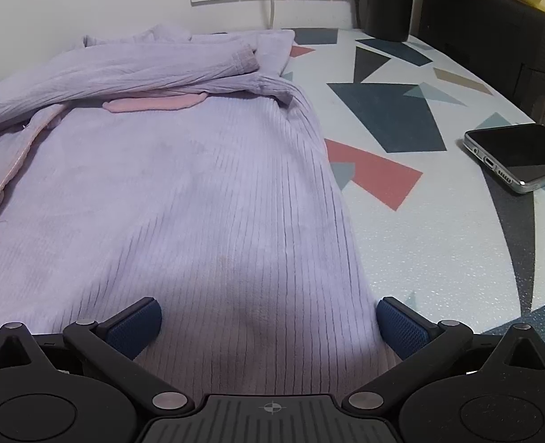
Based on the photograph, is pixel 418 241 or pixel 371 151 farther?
pixel 371 151

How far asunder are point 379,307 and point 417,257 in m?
0.057

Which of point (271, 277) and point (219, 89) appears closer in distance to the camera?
point (271, 277)

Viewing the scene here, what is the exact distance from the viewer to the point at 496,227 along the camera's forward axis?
0.197m

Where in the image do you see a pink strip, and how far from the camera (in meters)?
[154, 103], 0.284 meters

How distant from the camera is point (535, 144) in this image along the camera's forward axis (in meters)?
0.256

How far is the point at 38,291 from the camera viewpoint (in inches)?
6.04

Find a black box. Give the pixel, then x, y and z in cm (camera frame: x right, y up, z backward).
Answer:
(516, 55), at (35.6, 24.1, -34.6)

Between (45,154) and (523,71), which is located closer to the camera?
(45,154)

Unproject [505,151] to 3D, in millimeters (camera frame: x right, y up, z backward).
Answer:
(207, 62, -240)

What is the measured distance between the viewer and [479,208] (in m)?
0.210

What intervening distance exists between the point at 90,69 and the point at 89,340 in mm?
326

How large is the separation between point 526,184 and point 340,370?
0.708 ft

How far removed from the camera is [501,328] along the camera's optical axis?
145 millimetres

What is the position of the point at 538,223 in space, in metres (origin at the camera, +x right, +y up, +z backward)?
(0.206, -0.001, -0.200)

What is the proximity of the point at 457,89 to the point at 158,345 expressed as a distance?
1.435ft

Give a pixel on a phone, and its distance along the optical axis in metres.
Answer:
(523, 155), 0.238 metres

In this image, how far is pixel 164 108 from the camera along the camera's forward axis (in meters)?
0.280

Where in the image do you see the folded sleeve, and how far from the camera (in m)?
(119, 79), 0.279 m

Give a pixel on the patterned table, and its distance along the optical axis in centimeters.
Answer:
(440, 216), 20.4 centimeters

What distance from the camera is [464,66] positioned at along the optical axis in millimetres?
459

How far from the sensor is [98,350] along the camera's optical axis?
7.2cm

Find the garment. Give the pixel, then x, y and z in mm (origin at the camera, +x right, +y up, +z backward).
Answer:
[159, 198], at (-71, 15, -201)
